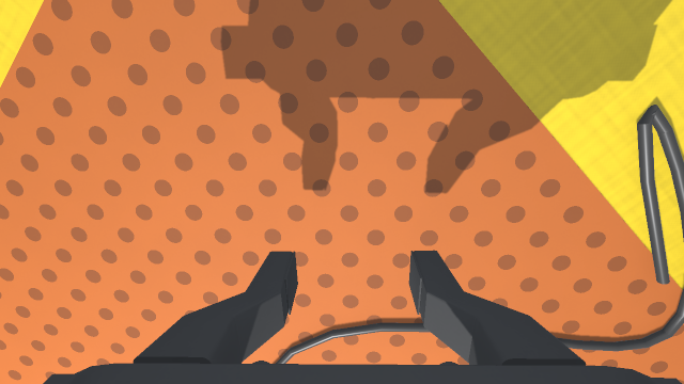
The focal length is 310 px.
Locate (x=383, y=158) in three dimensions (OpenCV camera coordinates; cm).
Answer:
(1.7, -1.4, 12.5)

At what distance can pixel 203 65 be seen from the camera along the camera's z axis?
0.384ft

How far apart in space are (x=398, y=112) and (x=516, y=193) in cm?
5.9

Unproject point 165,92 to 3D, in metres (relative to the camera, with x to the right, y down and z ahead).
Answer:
(-0.069, -0.039, 0.121)

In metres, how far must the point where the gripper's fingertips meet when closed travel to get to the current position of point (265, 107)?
0.069

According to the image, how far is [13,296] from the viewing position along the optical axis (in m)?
0.161

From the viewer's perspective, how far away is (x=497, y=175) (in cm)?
12.5

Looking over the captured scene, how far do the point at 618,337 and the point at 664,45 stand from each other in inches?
5.04

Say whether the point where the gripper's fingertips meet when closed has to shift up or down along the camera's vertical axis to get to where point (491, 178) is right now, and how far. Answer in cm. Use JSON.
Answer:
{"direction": "up", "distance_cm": 3.2}

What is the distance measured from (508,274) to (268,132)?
12.1 centimetres

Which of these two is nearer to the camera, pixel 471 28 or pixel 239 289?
pixel 471 28

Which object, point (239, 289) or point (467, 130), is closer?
point (467, 130)

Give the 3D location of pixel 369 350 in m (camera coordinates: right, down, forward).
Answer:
(0.014, 0.081, 0.159)

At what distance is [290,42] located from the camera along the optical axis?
0.370ft

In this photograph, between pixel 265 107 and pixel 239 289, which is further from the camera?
pixel 239 289

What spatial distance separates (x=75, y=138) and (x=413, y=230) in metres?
0.148

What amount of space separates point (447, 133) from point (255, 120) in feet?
0.246

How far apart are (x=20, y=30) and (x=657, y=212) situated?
254 mm

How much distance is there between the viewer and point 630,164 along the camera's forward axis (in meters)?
0.120

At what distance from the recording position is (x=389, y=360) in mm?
160

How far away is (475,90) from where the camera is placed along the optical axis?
11.4cm

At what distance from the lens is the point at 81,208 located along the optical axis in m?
0.141

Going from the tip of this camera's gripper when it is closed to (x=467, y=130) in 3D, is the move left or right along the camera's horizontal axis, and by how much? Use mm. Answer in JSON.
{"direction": "right", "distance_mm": 44}

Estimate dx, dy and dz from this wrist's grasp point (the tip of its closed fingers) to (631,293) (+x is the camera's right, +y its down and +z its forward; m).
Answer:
(0.125, 0.019, 0.031)

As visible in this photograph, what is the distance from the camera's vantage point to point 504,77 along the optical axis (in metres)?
0.113
